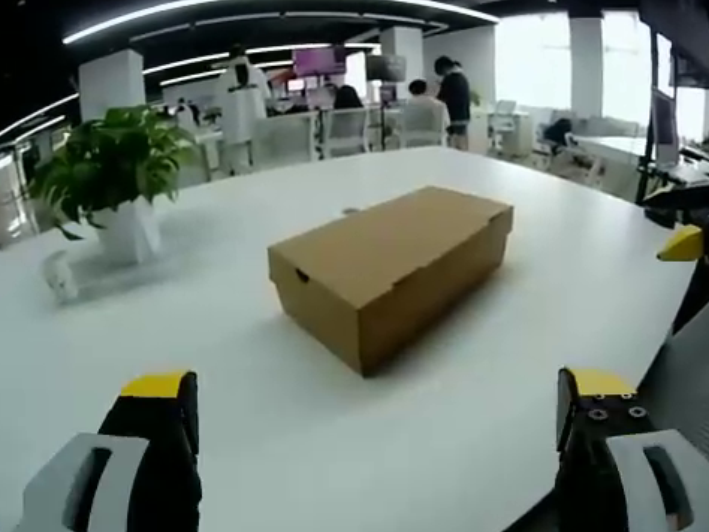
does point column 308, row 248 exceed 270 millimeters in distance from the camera Yes
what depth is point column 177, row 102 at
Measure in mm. 5396 millimeters
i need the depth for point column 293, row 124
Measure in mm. 2044 millimeters
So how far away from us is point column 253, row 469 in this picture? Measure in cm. 21 centimeters
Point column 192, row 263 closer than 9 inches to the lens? No
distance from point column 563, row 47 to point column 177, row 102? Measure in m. 7.60 meters
